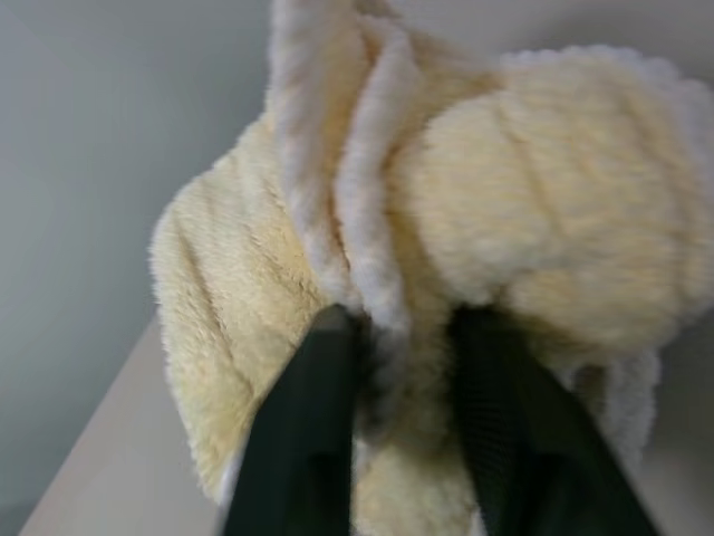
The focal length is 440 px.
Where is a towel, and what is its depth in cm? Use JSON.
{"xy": [536, 213], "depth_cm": 6.7}
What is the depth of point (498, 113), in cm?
7.3
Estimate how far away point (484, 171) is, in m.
0.070
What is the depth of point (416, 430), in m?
0.085
